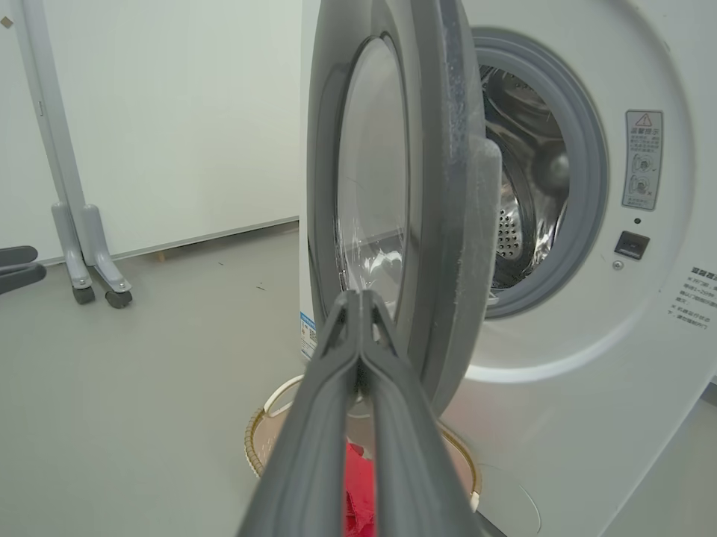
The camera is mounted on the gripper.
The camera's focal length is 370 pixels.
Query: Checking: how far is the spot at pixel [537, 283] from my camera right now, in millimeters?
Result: Roughly 381 millimeters.
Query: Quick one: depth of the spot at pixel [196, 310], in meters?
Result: Roughly 1.00 meters from the viewpoint.
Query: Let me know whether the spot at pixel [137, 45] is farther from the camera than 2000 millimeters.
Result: no
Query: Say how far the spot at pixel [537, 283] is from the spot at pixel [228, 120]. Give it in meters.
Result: Around 1.04 meters.
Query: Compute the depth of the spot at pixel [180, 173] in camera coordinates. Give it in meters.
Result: 1.06 meters.
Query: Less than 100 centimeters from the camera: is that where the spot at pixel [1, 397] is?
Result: yes
